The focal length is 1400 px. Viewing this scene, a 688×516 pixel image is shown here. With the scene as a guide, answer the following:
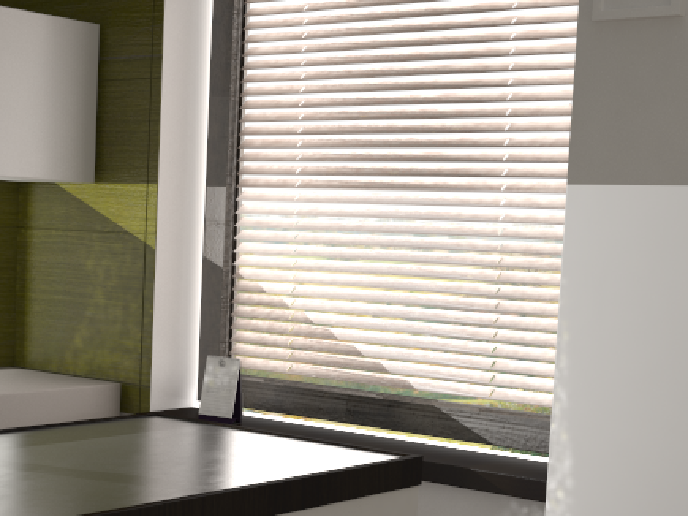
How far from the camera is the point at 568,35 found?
3277 mm

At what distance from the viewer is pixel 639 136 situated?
2.85m

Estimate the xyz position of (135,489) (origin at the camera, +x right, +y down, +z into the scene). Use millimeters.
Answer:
(-314, 348, 2077)

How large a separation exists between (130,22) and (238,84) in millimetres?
334

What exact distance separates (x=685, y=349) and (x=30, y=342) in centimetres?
202

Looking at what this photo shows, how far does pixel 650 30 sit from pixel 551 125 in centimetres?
50

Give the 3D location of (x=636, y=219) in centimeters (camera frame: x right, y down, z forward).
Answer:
(58, -7, 285)

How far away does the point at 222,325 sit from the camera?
3.83m

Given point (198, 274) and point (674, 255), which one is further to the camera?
point (198, 274)

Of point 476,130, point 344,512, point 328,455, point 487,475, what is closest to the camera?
point 344,512

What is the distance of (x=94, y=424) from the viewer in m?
2.71

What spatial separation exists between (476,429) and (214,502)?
1.40 metres

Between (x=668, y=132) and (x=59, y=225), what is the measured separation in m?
1.85

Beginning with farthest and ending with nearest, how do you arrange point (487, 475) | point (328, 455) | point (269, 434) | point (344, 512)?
1. point (487, 475)
2. point (269, 434)
3. point (328, 455)
4. point (344, 512)

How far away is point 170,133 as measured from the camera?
379 cm

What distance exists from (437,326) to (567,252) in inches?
24.3

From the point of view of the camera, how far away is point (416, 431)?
11.3 feet

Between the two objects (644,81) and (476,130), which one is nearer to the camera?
(644,81)

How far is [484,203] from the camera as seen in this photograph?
134 inches

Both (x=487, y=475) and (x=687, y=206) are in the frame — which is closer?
(x=687, y=206)

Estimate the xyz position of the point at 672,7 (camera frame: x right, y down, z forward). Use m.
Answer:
(0.62, -0.47, 2.79)

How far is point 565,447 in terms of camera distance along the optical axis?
9.62ft

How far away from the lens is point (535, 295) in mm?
3319
